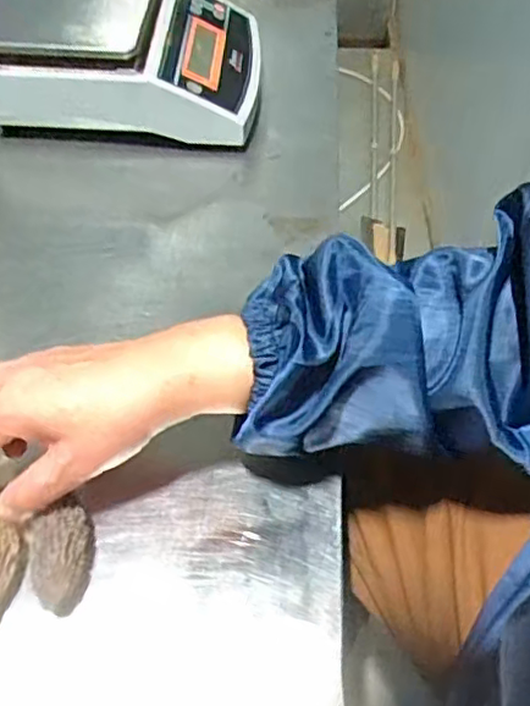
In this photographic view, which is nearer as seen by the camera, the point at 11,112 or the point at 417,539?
the point at 417,539

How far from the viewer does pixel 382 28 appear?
209.9 cm

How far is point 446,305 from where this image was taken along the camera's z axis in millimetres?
345

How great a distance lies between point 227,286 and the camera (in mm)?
544

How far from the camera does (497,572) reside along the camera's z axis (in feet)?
1.522

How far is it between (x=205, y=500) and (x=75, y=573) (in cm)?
8.9

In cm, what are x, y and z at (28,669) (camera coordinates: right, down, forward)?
(-14.5, 19.4, 42.0)

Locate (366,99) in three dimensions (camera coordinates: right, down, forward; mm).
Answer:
(271, -669, 1855)

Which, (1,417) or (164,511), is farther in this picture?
(164,511)

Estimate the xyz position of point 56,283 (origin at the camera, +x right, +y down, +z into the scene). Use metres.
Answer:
(-0.159, -0.052, 0.539)

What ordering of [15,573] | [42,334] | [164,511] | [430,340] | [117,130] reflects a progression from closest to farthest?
[430,340]
[15,573]
[164,511]
[42,334]
[117,130]

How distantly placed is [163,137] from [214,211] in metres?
0.103

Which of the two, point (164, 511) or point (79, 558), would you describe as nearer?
point (79, 558)

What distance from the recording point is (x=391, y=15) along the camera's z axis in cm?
209.2

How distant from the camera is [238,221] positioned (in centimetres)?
58.2

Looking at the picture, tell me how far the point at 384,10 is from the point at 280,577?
2034mm

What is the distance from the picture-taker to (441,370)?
0.339m

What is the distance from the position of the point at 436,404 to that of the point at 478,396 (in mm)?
21

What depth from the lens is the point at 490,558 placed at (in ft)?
1.526

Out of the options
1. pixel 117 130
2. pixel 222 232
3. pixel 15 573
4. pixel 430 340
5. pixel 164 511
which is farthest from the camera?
pixel 117 130

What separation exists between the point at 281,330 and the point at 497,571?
249 millimetres

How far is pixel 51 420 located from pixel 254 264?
0.248 meters

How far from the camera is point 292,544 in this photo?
1.341ft
